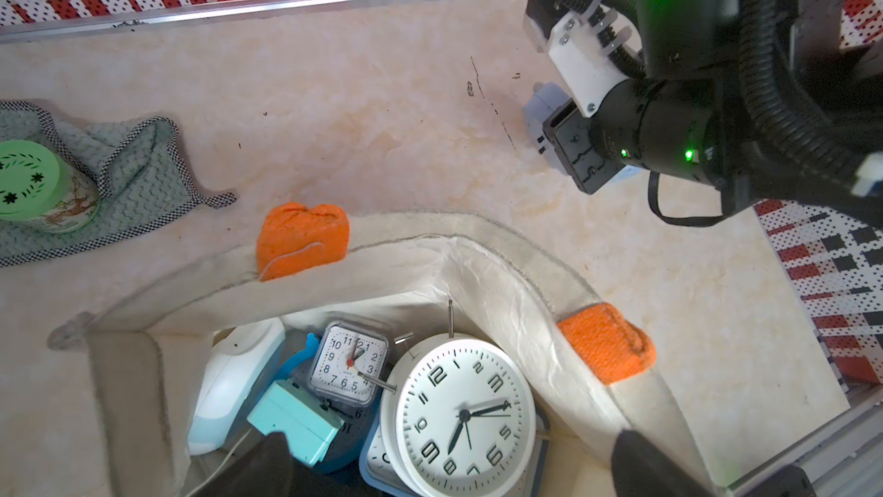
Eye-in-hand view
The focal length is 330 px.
Carrying the round white alarm clock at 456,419 to the grey-green cloth at 129,156 means a horizontal move to the left in the frame.
the on-screen vertical direction for getting the grey-green cloth at 129,156 to the round white alarm clock is down
If the robot picked up the grey-green cloth at 129,156, it would carry it to the teal box at 288,410 by moving it to the right in the frame.
the on-screen vertical direction for getting the grey-green cloth at 129,156 to the teal box at 288,410 is down
